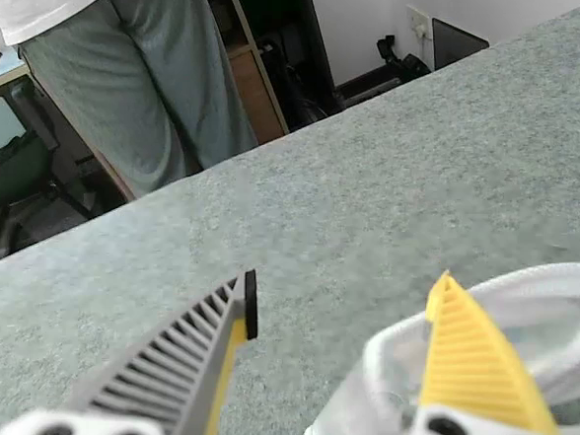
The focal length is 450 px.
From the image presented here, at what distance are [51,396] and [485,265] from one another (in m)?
0.393

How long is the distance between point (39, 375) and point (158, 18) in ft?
2.173

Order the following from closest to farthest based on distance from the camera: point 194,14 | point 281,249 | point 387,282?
point 387,282 < point 281,249 < point 194,14

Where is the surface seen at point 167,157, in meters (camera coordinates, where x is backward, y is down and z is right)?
(-0.965, -0.132, -0.269)

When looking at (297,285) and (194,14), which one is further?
(194,14)

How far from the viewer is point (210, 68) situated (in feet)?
3.061

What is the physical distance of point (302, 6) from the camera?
162.3 centimetres

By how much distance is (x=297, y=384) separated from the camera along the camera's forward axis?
34.0 cm

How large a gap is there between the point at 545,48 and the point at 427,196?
0.251 meters

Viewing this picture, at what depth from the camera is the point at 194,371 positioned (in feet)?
0.310

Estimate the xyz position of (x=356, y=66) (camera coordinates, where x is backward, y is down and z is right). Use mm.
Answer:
(-1829, -616, 271)

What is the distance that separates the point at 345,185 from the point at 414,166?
0.071 metres

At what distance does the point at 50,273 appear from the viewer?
52.3cm

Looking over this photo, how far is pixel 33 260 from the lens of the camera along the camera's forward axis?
550 millimetres

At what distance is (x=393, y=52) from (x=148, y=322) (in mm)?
1617

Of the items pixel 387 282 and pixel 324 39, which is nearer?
pixel 387 282

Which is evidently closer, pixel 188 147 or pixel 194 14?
pixel 194 14

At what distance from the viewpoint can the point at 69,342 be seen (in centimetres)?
43.9

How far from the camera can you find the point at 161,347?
0.100 metres

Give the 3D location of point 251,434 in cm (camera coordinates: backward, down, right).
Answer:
(-32.5, 15.7, -2.8)

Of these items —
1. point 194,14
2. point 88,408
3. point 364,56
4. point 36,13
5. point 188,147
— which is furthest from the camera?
point 364,56

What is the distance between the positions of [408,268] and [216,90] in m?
0.713

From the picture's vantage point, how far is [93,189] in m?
1.876
